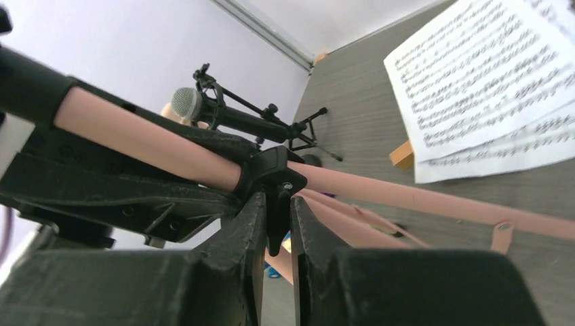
Prompt: How much distance lies between the black clamp knob at pixel (279, 178) and pixel (426, 145), point to point?
a. 34.3 cm b. 64.1 cm
Response: a

Prompt: From the camera, how far is the black clamp knob at pixel (279, 178)?
a. 14.9 cm b. 7.1 cm c. 31.3 cm
Response: a

Prompt: Can you tell how far pixel (527, 92) is from the camera?
a. 22.8 cm b. 35.6 cm c. 14.6 cm d. 55.6 cm
Response: b

Prompt: Pixel (22, 25) and pixel (466, 135): which of them is farther from the lens?
a. pixel (466, 135) b. pixel (22, 25)
Response: b

Prompt: Next, the distance between pixel (559, 113) and pixel (466, 135).
a. 9.3 cm b. 20.0 cm
Response: a

